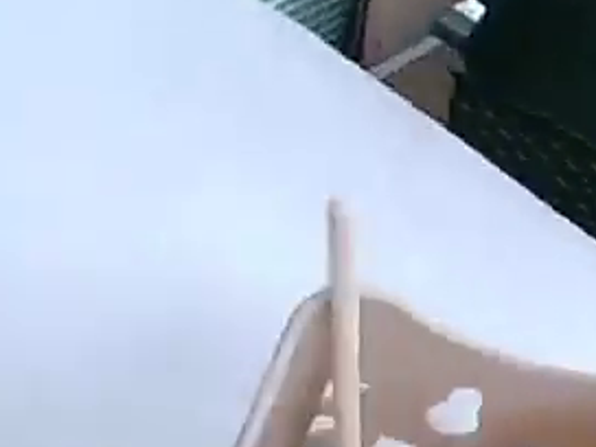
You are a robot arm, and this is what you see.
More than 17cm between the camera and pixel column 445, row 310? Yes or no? Yes
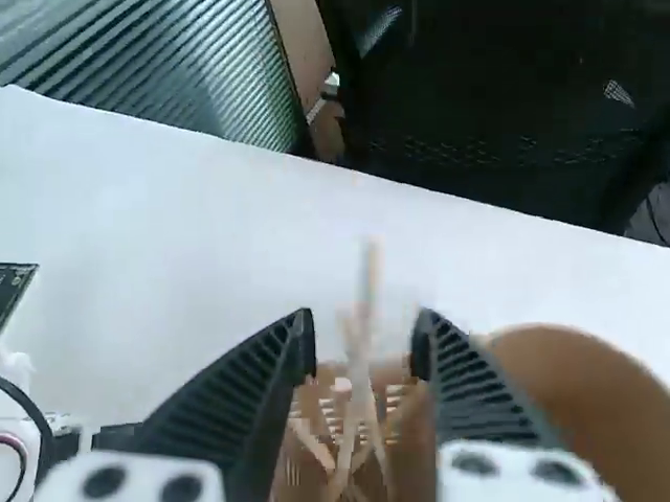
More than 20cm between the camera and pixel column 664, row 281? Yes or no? Yes
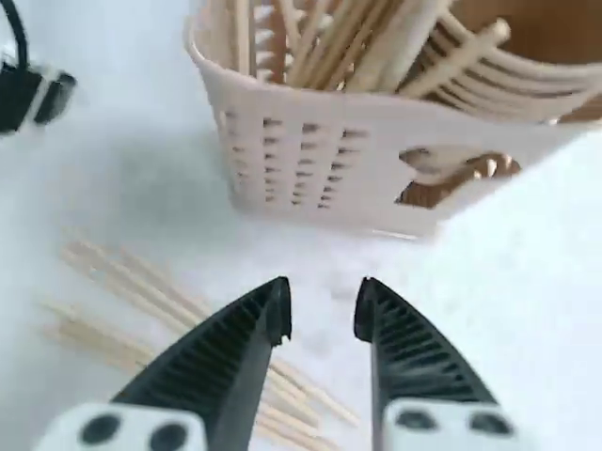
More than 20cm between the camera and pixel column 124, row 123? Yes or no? Yes
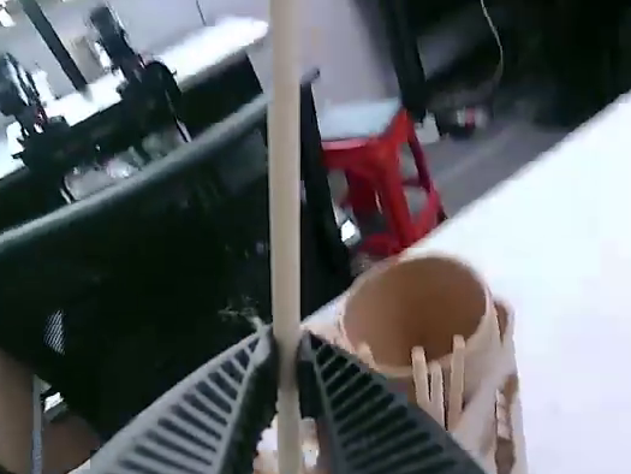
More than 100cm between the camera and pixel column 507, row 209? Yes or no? No
